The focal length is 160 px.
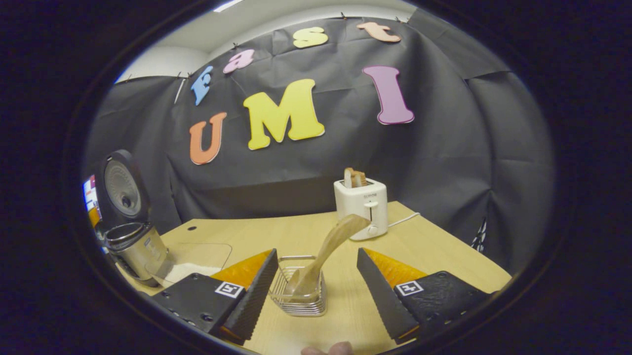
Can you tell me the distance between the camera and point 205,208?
0.832 m

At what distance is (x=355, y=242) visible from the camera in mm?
423

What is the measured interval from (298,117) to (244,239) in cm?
58.2

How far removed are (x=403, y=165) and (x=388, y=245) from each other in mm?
372

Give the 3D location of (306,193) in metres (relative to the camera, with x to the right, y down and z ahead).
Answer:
(-0.030, 0.006, 0.680)

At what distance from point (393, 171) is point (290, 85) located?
61.1 centimetres

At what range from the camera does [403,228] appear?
43.7cm

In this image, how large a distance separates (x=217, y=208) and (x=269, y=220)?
369 mm

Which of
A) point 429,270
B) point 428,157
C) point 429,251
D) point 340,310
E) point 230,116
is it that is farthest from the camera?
point 230,116

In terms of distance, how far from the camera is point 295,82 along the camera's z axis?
563 mm

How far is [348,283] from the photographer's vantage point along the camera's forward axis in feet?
0.873

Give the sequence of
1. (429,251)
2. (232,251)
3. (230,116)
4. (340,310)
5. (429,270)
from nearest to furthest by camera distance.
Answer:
1. (340,310)
2. (429,270)
3. (429,251)
4. (232,251)
5. (230,116)

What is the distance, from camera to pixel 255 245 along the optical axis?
485 mm

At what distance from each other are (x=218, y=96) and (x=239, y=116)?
0.948ft

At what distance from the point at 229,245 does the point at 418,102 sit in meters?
0.956

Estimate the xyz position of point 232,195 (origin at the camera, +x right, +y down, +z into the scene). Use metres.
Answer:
(-0.419, 0.022, 0.758)

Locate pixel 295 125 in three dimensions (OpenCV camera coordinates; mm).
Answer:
(-78, -308, 608)

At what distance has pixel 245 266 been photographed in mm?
107

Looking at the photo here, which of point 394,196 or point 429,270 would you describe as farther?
point 394,196

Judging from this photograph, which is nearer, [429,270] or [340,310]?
[340,310]

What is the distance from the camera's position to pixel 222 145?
0.716 metres

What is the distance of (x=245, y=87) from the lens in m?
0.632

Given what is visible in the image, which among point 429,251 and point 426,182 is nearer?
point 429,251
